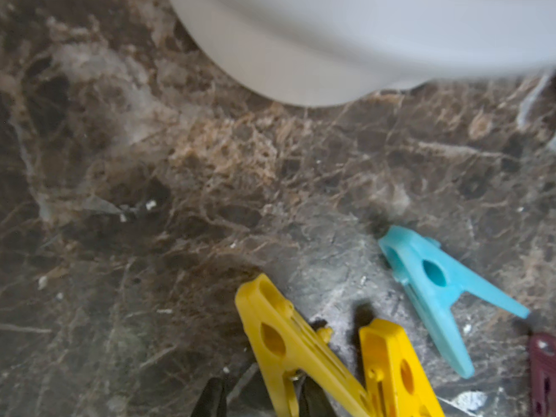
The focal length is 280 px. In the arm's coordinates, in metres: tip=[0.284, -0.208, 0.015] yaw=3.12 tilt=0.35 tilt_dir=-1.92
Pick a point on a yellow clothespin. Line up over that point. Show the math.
Yellow clothespin: pixel (289, 349)
Spot straight below the gripper: (259, 384)
Offset right in the image ~ 0.008 m
Offset up in the image ~ 0.020 m
Image right, in the arm's axes = (cos(yaw), sin(yaw)) = (cos(3.12), sin(3.12)) = (-1.000, 0.022)
Image up, in the arm's axes = (-sin(yaw), cos(yaw)) = (-0.022, -1.000)
Move = offset right * image right + offset up * image up = 0.008 * (-1.000, 0.022) + 0.020 * (-0.022, -1.000) = (-0.008, -0.020) m
Goal = tip + move = (0.284, -0.208) + (-0.008, -0.020) = (0.276, -0.228) m
Length of the move = sqrt((-0.008)**2 + (-0.020)**2) = 0.022 m
Lined up before the move (within 0.02 m)? 0.022 >= 0.02, so no
